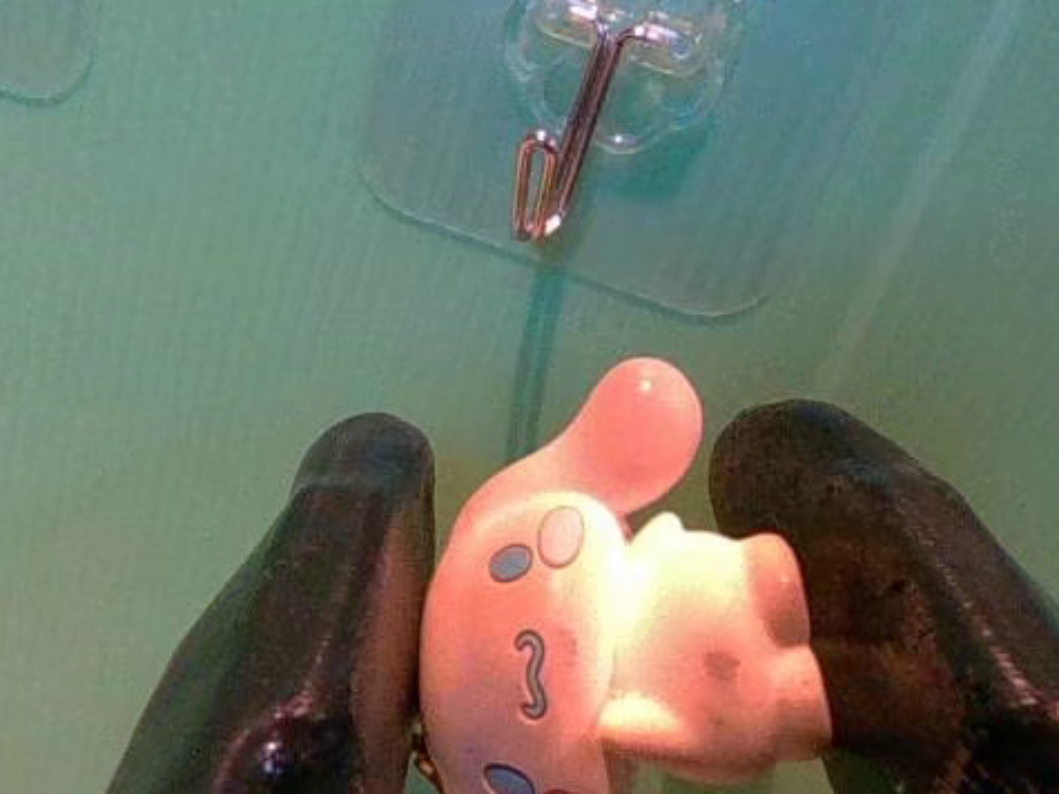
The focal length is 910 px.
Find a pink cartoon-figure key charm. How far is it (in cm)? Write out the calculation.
Pixel: (594, 650)
Endpoints: (443, 785), (798, 569)
Size in the image = √((798 - 443)² + (785 - 569)²) = 416 px
True size ≈ 3.6 cm
Depth = focal length × true size / size in the image = 910 × 3.6 / 416 = 7.9 cm
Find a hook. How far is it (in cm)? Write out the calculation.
Pixel: (538, 215)
Endpoints: (515, 232), (619, 32)
Size in the image = √((619 - 515)² + (232 - 32)²) = 225 px
True size ≈ 2.6 cm
Depth = focal length × true size / size in the image = 910 × 2.6 / 225 = 10.5 cm
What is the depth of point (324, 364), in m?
0.122
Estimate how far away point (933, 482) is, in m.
0.077
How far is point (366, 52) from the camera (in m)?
0.110
